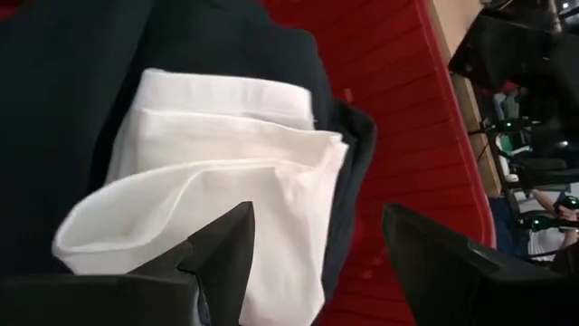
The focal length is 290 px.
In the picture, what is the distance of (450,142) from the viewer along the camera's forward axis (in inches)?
15.82

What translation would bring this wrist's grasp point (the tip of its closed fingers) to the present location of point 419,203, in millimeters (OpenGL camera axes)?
(184, -38, -336)

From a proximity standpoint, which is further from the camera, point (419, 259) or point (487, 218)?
point (487, 218)

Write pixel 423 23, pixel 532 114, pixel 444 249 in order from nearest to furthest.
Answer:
pixel 444 249 → pixel 532 114 → pixel 423 23

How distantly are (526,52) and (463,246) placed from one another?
23.0 centimetres

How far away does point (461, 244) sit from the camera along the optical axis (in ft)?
0.233

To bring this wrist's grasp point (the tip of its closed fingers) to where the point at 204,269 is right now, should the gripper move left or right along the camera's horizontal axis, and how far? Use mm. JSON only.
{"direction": "left", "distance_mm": 29}

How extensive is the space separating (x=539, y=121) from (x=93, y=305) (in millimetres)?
287

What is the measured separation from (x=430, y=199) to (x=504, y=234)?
2.191 meters

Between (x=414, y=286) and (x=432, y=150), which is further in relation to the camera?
(x=432, y=150)

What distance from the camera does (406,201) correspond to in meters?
0.456

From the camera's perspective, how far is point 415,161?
43.5cm

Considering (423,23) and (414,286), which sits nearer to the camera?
(414,286)

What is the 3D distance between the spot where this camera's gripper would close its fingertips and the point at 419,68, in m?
0.357

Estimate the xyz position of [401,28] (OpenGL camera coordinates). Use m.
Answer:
(0.144, 0.181, -0.385)

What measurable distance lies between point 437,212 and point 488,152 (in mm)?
1747

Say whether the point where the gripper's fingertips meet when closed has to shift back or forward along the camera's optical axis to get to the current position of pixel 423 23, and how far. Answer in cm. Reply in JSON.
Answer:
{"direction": "forward", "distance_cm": 25.9}

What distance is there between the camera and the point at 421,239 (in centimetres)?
7.9

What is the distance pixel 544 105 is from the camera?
217 millimetres

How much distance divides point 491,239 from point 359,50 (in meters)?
0.323

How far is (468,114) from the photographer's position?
1.805 metres

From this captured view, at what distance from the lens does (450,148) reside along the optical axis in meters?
0.404

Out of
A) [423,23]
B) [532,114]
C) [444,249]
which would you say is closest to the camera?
[444,249]

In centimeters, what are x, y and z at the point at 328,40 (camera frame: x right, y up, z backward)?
(5.6, 19.2, -44.8)

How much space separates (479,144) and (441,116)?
5.661ft

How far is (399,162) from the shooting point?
44.8 cm

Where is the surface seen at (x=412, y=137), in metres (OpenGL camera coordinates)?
(0.176, 0.041, -0.427)
